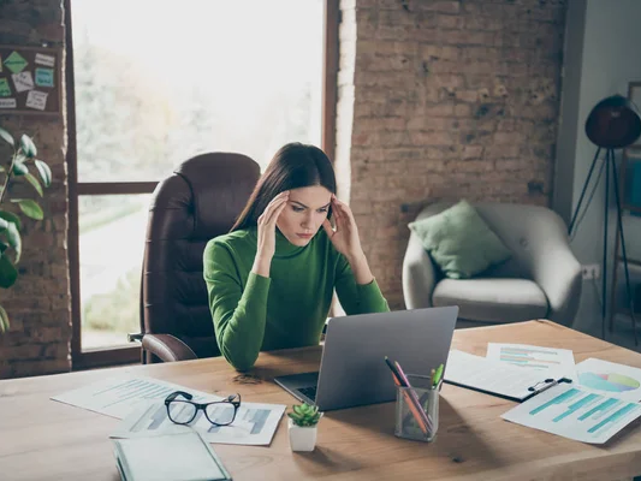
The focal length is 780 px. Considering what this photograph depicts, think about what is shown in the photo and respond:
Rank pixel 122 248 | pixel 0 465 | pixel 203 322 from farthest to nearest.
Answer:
pixel 122 248
pixel 203 322
pixel 0 465

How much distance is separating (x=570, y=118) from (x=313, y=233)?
3016 millimetres

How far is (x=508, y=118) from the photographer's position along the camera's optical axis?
14.9ft

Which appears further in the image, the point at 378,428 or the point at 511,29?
the point at 511,29

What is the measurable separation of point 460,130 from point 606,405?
301 centimetres

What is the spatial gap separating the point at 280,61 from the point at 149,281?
7.13 ft

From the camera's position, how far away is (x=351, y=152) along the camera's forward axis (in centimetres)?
418

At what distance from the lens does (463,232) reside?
3998 mm

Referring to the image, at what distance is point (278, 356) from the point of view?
1881 mm

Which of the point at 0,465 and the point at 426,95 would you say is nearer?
the point at 0,465

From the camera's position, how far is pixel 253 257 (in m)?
2.10

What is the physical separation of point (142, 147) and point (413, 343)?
268 centimetres

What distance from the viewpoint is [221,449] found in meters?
1.35

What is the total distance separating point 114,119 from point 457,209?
5.95ft

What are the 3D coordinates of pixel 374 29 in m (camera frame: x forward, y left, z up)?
(4.11, -0.29, 1.11)

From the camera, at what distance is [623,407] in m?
1.59

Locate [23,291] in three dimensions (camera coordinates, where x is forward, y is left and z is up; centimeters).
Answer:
(360, 137, -24)

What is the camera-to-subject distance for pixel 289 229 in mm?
2050

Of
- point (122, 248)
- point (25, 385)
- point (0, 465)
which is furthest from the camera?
point (122, 248)

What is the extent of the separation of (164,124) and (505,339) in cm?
244

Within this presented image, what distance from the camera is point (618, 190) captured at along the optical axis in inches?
180

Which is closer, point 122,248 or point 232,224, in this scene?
point 232,224

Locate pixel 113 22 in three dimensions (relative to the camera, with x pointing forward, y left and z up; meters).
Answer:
(3.77, 1.00, 1.05)
